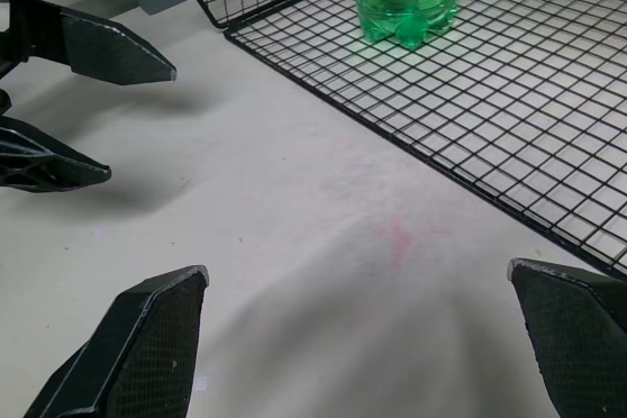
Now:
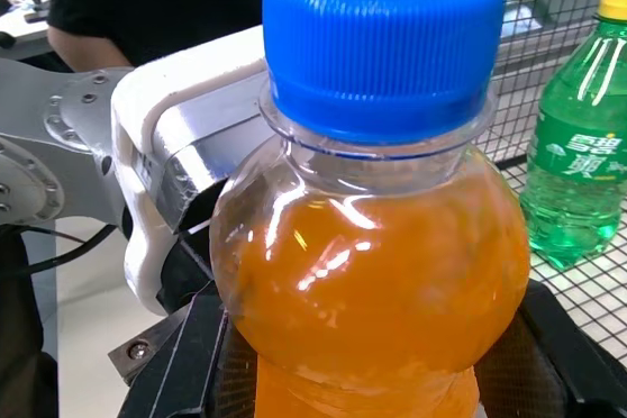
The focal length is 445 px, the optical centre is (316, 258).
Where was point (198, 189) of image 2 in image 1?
out of view
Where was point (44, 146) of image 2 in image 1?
out of view
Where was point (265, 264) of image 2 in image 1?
out of view
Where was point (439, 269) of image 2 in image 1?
out of view
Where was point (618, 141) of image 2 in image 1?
out of view
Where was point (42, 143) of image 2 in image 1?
out of view
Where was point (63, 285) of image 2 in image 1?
out of view
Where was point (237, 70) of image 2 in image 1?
out of view
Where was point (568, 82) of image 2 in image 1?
out of view
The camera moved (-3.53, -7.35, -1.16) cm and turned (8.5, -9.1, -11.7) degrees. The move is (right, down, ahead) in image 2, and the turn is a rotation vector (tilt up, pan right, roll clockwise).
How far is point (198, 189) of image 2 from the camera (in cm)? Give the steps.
In image 1: out of view, so can't triangulate
Depth ≈ 9.0 cm
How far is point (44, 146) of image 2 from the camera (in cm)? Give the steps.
In image 1: out of view, so can't triangulate
Depth ≈ 16.3 cm
